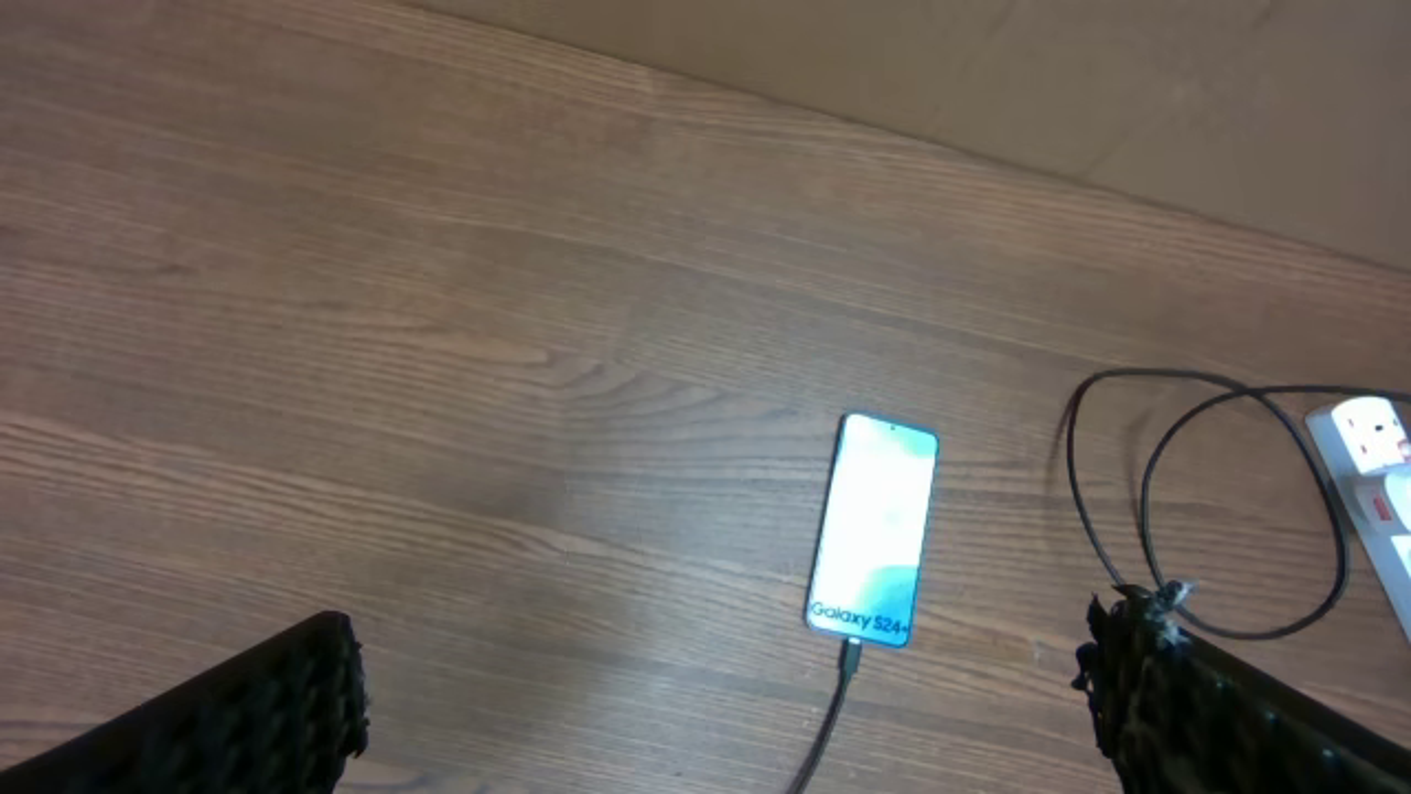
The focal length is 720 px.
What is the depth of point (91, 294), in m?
0.481
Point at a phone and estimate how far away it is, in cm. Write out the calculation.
Pixel: (865, 583)
Opposite edges: (855, 637), (896, 422)
Span in pixels = √((896 - 855)² + (637 - 422)²) = 219 px
Real span ≈ 15.7 cm
Depth = focal length · real span / span in pixels = 720 · 15.7 / 219 = 51.6 cm
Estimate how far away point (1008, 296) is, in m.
0.582
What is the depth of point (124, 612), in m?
0.440
